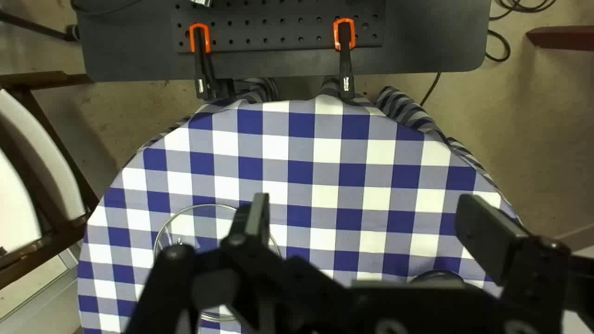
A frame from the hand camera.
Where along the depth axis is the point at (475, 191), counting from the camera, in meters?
0.55
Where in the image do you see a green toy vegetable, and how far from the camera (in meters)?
Green toy vegetable not found
